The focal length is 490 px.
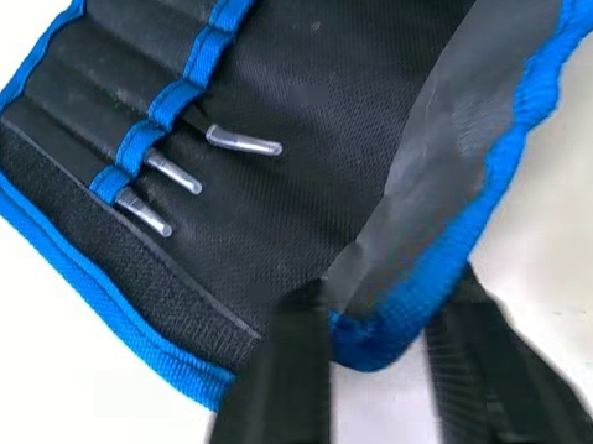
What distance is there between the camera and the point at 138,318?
0.13 meters

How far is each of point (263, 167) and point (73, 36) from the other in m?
0.10

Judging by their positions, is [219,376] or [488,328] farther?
[219,376]

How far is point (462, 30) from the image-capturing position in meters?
0.13

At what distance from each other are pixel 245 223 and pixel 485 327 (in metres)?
0.08

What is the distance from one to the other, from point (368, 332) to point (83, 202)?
0.11 metres

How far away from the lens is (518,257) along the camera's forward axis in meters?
0.10

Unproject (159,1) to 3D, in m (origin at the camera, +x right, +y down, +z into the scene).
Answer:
(-0.046, -0.074, 0.170)

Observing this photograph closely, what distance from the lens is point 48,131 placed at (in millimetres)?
172

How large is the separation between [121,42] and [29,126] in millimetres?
44

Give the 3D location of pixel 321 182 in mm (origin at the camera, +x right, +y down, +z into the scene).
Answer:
(7, -10, 132)

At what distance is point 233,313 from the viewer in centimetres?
12.5

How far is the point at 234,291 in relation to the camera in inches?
5.00

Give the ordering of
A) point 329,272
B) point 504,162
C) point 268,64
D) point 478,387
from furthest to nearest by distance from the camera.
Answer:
point 268,64 > point 329,272 > point 504,162 > point 478,387

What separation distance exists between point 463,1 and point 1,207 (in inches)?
6.15

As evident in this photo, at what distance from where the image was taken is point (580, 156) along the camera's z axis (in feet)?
0.35

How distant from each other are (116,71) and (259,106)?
57mm

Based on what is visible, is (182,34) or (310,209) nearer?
(310,209)

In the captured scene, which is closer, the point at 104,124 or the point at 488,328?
the point at 488,328

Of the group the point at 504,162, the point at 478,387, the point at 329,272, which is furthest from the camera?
the point at 329,272

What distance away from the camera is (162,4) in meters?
0.17

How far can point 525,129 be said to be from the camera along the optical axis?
3.79 inches

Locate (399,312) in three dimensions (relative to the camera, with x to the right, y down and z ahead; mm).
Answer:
(16, 14, 73)
